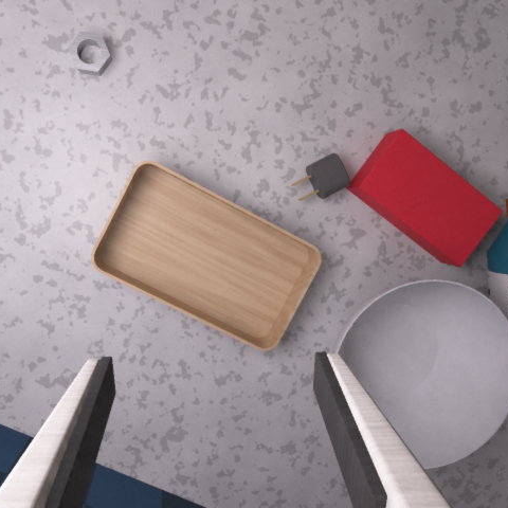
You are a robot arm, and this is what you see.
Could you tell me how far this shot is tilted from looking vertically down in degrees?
~11 deg
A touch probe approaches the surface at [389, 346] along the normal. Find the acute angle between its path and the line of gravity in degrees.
~0 deg
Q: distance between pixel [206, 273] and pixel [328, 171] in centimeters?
~12 cm
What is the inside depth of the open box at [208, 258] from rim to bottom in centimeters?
~3 cm
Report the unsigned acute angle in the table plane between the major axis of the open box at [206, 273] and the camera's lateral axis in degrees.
~28 deg
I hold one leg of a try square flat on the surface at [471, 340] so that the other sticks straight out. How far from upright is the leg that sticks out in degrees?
~61 deg
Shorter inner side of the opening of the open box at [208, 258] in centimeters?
~8 cm
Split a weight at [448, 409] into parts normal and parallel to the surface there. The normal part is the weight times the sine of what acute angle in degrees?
~29 deg
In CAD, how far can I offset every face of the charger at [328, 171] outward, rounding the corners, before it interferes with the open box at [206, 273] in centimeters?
~3 cm
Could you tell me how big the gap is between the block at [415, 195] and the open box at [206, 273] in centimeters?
~5 cm
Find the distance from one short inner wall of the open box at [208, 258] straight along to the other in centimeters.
~15 cm
